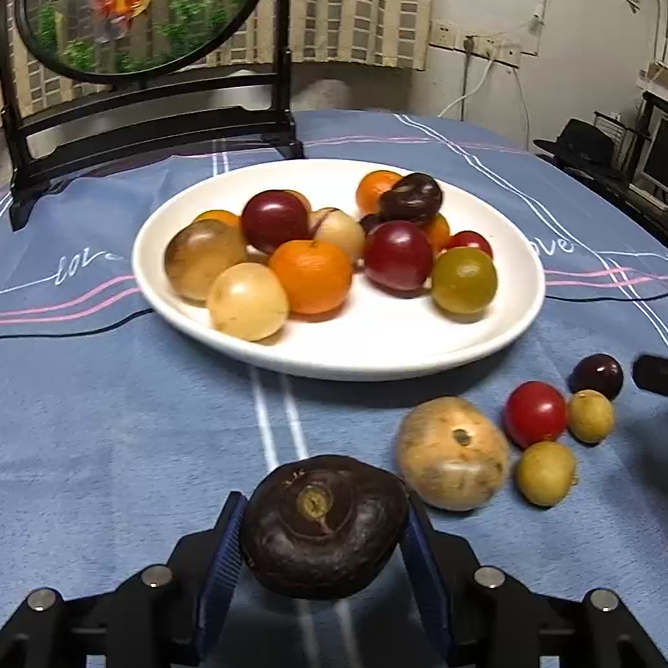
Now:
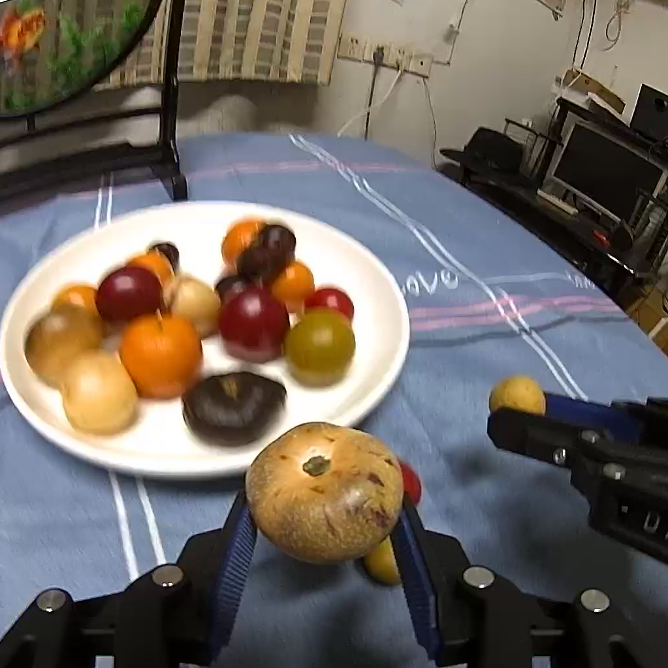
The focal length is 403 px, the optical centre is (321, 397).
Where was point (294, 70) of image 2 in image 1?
[389, 55]
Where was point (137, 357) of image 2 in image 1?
[289, 270]
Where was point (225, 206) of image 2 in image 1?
[351, 162]
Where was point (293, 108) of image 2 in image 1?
[389, 94]
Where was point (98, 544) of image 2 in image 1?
[235, 450]
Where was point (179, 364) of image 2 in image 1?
[333, 279]
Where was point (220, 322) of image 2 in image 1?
[365, 253]
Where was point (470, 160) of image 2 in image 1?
[563, 151]
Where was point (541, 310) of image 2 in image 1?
[649, 282]
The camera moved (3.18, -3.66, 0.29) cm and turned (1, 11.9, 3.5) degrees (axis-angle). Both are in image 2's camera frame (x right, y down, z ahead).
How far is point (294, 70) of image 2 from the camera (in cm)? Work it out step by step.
Same point in image 1: (389, 55)
Lens distortion: too large to triangulate
Depth by eye ~ 76.5 cm
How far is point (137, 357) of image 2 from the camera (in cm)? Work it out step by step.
Same point in image 1: (289, 270)
Lens distortion: too large to triangulate
Depth by eye ~ 18.0 cm
